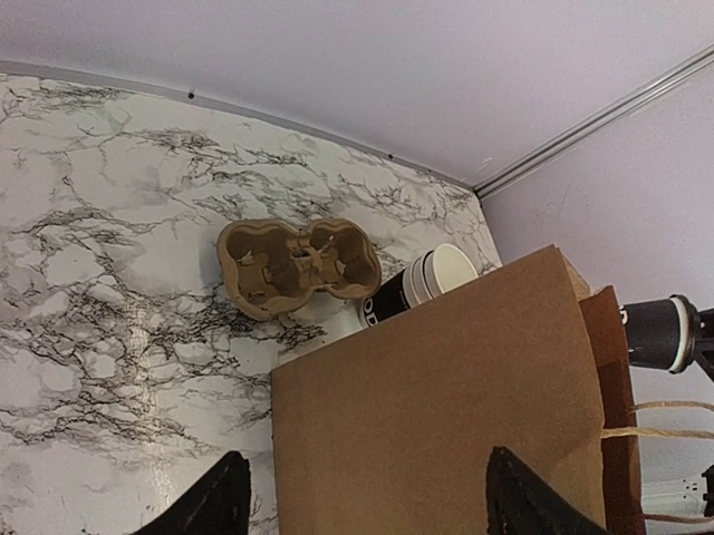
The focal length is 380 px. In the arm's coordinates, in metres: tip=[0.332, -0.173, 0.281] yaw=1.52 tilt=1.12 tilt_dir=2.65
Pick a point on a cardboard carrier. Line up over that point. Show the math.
Cardboard carrier: at (391, 417)
Spot straight below the gripper: (165, 455)
Offset right in the picture ≈ 0.103 m
Offset up in the picture ≈ 0.034 m
Picture right, in the arm's axes = (cos(yaw), sin(yaw)) = (cos(1.52), sin(1.52)) = (0.051, 0.999)
Picture up, in the arm's axes = (-sin(yaw), cos(yaw)) = (-0.999, 0.051)
Move = offset right * picture right + offset up * picture up = 0.103 * (0.051, 0.999) + 0.034 * (-0.999, 0.051) = (-0.029, 0.105) m
Goal = tip + move = (0.332, -0.173) + (-0.029, 0.105) = (0.303, -0.068) m
Distance to move = sqrt((-0.029)^2 + 0.105^2) = 0.109 m
Lined up before the move (within 0.02 m)? 0.109 >= 0.02, so no
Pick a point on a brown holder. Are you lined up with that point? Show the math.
Brown holder: at (273, 264)
Spot straight below the gripper: (165, 455)
Offset right in the picture ≈ 0.084 m
Offset up in the picture ≈ 0.220 m
Picture right, in the arm's axes = (cos(yaw), sin(yaw)) = (cos(1.52), sin(1.52)) = (0.051, 0.999)
Picture up, in the arm's axes = (-sin(yaw), cos(yaw)) = (-0.999, 0.051)
Move = offset right * picture right + offset up * picture up = 0.084 * (0.051, 0.999) + 0.220 * (-0.999, 0.051) = (-0.215, 0.095) m
Goal = tip + move = (0.332, -0.173) + (-0.215, 0.095) = (0.117, -0.078) m
Distance to move = sqrt((-0.215)^2 + 0.095^2) = 0.235 m
Lined up (within 0.02 m)? 0.235 >= 0.02, so no
